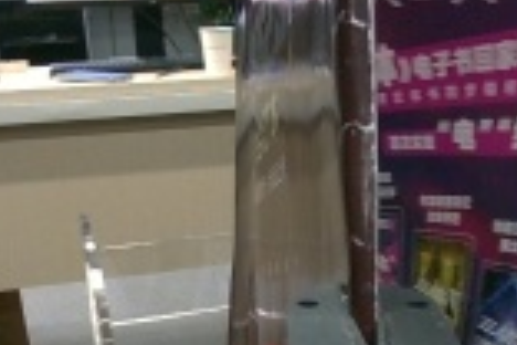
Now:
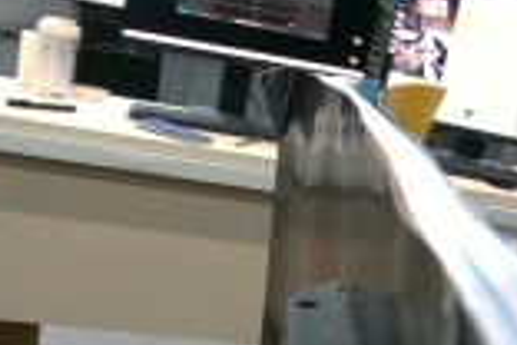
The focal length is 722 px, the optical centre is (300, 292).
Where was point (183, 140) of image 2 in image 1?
[108, 82]
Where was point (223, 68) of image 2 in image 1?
[132, 13]
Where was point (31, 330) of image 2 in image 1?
[13, 305]
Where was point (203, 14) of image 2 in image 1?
out of view
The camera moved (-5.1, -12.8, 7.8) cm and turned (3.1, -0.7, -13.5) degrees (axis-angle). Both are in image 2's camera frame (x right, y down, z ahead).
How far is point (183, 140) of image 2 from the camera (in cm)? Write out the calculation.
In image 1: (108, 82)
Lens distortion: small
Without the rotation = (108, 82) rotated by (-3.1, 0.7, 13.5) degrees = (169, 87)
Disparity in y = 87 - 140 = -53 px
Pixels from centre = 87 - 292 = -205 px
Depth = (focal length * move down - pixels from centre * move ahead) / disparity = (722 * (-12.8) - (-205) * 7.8) / (-53) = (-9241.6 - (-1599)) / (-53) = -7642.6 / (-53) = 144.2 cm
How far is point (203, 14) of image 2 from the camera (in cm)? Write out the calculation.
In image 1: out of view, so can't triangulate
Estimated depth ~ 170.2 cm
